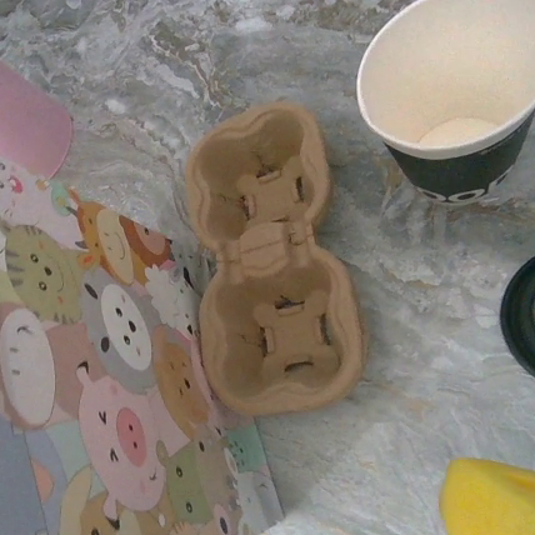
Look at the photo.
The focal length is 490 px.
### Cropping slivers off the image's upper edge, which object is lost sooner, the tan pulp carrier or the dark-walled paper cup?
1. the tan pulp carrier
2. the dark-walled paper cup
2. the dark-walled paper cup

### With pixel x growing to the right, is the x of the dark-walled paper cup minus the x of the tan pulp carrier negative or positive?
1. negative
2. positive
2. positive

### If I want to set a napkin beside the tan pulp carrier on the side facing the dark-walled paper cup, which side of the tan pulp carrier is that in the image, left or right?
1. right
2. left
1. right

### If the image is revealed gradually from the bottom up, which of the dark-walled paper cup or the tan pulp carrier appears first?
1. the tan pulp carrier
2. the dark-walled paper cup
1. the tan pulp carrier

